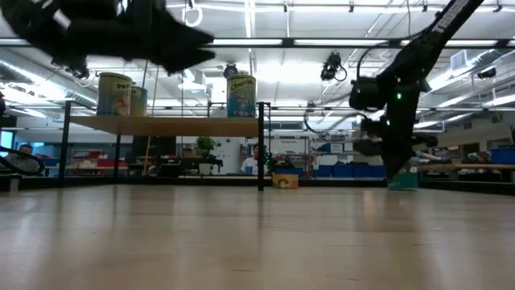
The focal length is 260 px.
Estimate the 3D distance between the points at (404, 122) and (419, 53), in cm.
13.2
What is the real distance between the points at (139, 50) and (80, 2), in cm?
10.8
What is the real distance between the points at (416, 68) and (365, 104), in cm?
11.4
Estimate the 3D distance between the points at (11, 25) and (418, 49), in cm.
66.3
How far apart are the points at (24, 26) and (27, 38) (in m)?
0.014
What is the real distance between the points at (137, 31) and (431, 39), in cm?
50.7
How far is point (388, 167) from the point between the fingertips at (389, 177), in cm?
3.3
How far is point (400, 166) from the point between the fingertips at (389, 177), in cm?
4.2
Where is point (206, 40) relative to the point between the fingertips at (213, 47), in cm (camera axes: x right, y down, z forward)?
-0.4, 0.6, -4.2
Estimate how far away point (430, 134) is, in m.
0.572
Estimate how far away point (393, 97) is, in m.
0.526
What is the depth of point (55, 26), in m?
0.378
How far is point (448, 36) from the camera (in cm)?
49.7
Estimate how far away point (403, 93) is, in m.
0.511
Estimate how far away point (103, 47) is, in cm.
39.3
